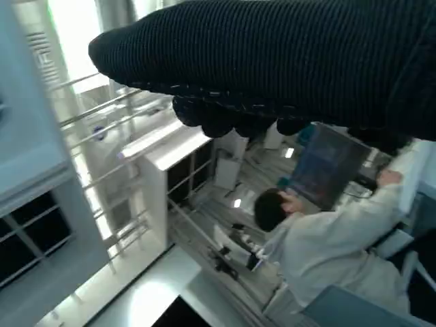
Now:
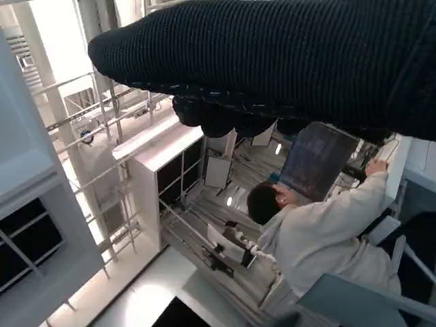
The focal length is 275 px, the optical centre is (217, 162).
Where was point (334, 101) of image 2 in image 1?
on the gripper
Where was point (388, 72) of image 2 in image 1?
on the gripper
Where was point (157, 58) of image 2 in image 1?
on the gripper
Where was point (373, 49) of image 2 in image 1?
on the gripper
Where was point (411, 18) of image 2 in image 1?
on the gripper
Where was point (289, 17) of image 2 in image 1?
on the gripper
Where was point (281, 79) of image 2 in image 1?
on the gripper
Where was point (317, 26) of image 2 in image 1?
on the gripper
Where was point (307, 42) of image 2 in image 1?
on the gripper
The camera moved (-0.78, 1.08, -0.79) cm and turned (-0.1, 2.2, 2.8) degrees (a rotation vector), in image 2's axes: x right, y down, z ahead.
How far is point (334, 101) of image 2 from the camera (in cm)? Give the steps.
Match in image 1: it moves with the camera, so can't triangulate
Depth: about 5.8 cm
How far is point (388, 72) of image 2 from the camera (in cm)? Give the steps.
Match in image 1: it moves with the camera, so can't triangulate
Depth: about 5.0 cm
